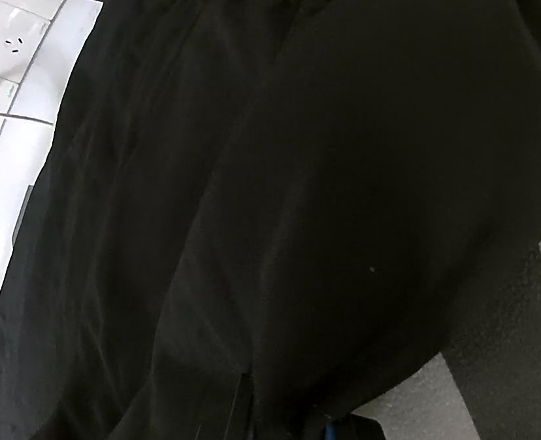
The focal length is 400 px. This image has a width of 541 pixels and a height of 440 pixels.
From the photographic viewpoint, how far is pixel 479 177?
3.58 inches

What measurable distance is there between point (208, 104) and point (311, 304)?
0.393 ft

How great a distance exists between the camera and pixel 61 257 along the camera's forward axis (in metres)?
0.286

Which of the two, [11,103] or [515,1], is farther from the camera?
[11,103]

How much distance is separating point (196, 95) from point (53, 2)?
364mm

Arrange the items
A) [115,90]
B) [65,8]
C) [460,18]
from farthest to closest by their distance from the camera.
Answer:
[65,8]
[115,90]
[460,18]

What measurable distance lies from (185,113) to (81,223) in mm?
126

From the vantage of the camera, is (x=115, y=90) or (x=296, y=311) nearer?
(x=296, y=311)

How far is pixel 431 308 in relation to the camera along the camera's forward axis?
98mm

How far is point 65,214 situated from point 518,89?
11.74 inches

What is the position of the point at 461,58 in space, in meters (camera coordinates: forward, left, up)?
(0.093, -0.050, 0.045)

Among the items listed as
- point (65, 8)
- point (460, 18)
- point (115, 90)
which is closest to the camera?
point (460, 18)

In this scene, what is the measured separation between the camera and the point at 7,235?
1.516 ft

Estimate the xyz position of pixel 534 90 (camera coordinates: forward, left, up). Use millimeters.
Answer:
(87, -69, 37)

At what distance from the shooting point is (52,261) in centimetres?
29.4

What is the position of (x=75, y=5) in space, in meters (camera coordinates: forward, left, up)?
(0.401, 0.238, 0.271)

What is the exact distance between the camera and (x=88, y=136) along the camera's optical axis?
0.263 metres

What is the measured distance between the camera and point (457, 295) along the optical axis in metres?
0.098

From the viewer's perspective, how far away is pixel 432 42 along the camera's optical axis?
0.318 ft

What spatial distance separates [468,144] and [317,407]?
0.080 m

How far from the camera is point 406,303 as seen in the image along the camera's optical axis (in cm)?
9.8
